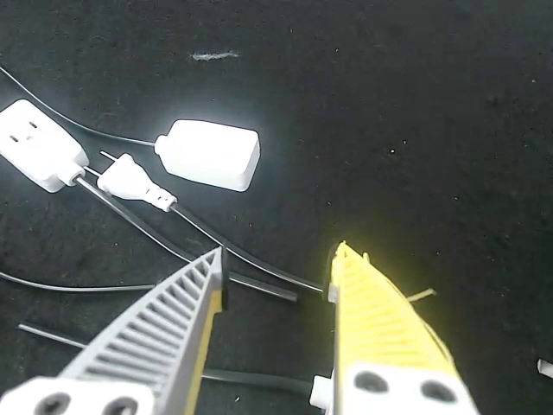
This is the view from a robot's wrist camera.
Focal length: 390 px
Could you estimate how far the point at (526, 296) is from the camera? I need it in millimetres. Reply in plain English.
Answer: In camera coordinates, the point at (526, 296) has a depth of 192 mm.
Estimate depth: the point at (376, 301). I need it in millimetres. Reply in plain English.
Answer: From the lens, the point at (376, 301) is about 96 mm away.
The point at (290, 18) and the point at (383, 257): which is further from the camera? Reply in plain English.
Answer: Checking the point at (290, 18) against the point at (383, 257), the farther from the camera turns out to be the point at (290, 18).
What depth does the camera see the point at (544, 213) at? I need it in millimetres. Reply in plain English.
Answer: The point at (544, 213) appears at a camera distance of 215 mm.
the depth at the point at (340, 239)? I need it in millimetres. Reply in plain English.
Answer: The point at (340, 239) appears at a camera distance of 204 mm.
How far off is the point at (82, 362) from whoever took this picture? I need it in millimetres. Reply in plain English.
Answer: The point at (82, 362) has a depth from the camera of 75 mm.
